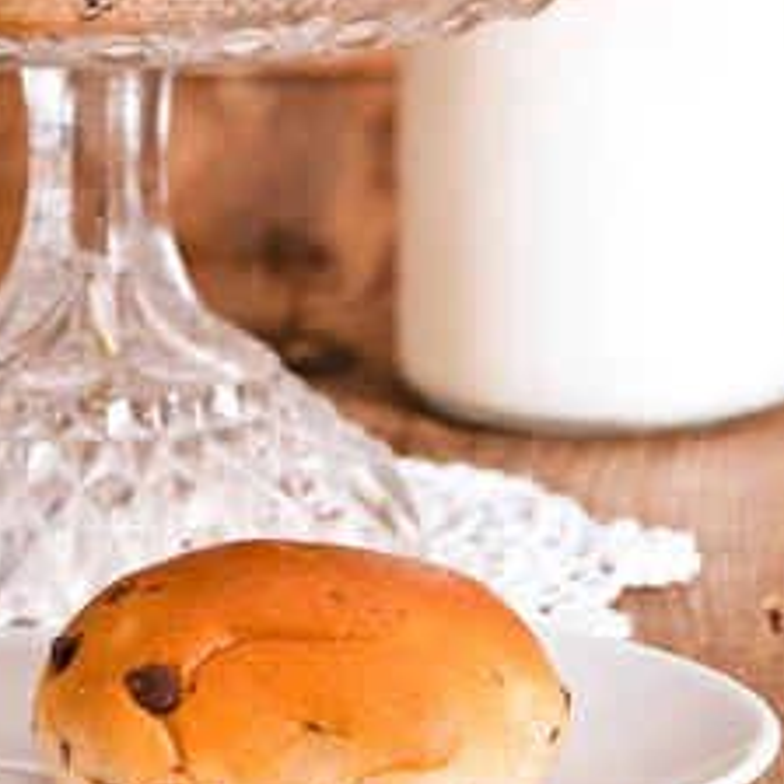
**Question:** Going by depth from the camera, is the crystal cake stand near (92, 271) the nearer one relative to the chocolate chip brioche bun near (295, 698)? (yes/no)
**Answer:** No

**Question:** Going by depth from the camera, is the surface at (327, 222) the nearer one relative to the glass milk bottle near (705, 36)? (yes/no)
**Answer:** No

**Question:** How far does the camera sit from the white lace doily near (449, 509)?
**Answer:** About 109.0 cm

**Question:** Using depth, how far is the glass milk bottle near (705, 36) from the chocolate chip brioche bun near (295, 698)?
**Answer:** About 31.6 cm

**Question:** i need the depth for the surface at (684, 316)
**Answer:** About 115.2 cm

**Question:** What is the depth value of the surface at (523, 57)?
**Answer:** About 114.9 cm

